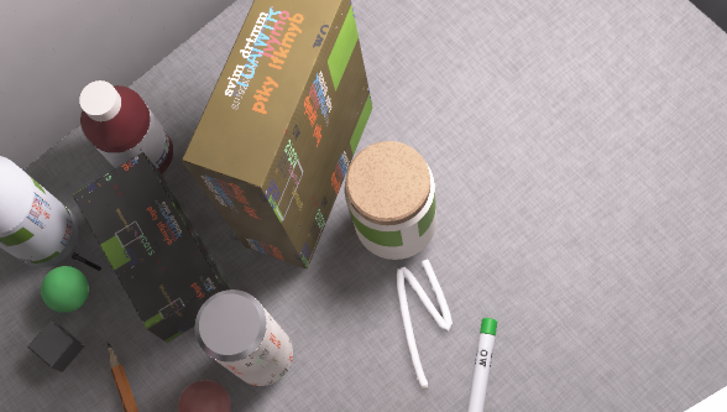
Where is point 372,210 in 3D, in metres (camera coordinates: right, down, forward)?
(0.007, 0.004, 0.790)

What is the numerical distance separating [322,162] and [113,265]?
7.53 inches

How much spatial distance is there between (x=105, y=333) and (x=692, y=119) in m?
0.543

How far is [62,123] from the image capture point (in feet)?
4.461

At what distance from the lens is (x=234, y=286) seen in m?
0.897

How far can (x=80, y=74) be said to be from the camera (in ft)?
4.289

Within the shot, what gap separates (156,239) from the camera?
84.8 centimetres

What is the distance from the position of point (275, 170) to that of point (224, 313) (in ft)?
0.394

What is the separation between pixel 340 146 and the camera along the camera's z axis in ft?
2.838

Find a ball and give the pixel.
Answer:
(64, 288)

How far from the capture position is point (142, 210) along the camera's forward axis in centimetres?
85.6

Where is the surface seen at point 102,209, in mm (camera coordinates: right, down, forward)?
(-217, 3, 860)

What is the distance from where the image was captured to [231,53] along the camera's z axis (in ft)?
2.360

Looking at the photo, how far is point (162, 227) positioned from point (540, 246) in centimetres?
31.8

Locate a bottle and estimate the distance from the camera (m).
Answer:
[123, 125], 0.843 m

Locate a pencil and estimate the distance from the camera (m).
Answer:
(131, 411), 0.862 m

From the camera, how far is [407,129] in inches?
36.52
